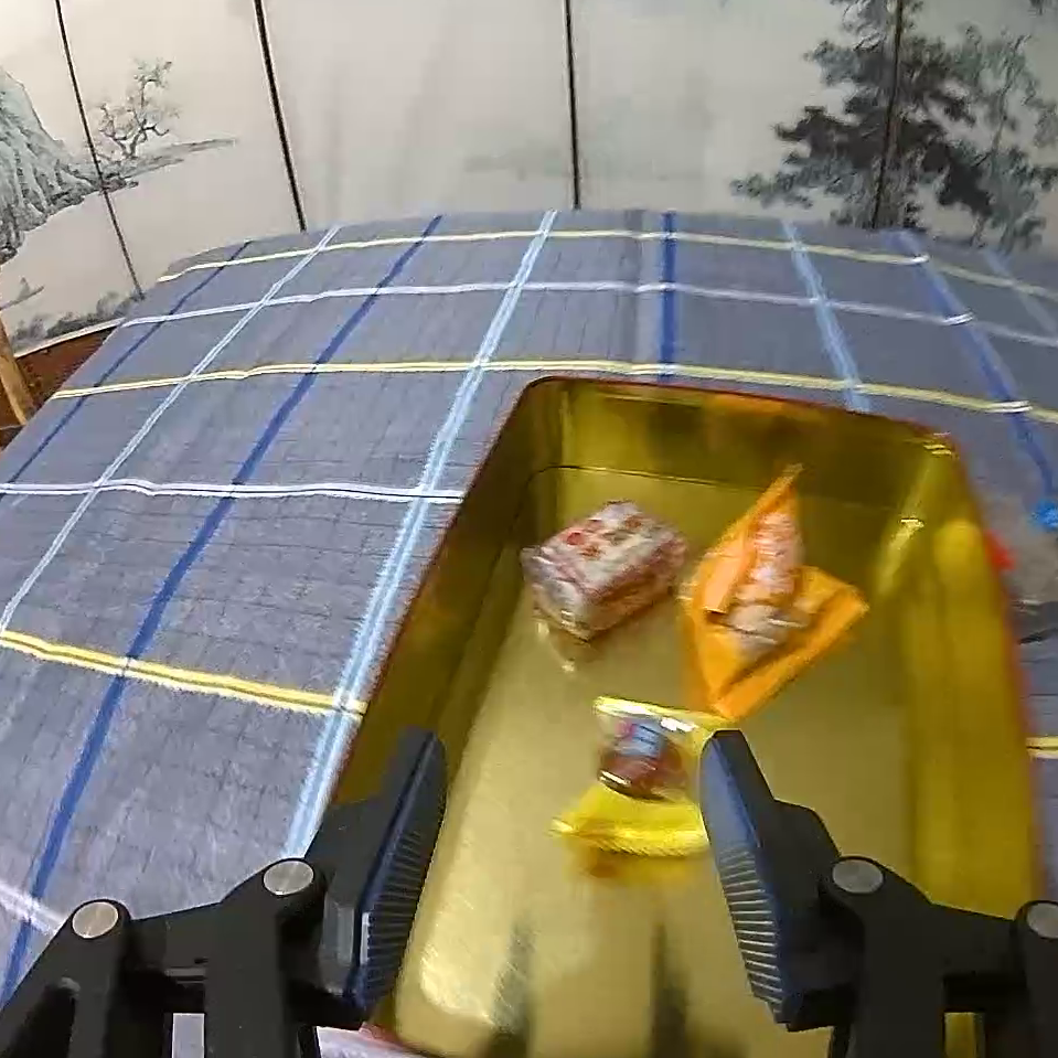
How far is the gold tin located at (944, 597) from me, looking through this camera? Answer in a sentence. I'd estimate 229 mm.
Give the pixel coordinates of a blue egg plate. This photo doesn't show any blue egg plate.
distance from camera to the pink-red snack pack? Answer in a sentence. The pink-red snack pack sits about 228 mm away.
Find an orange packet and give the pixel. (762, 586)
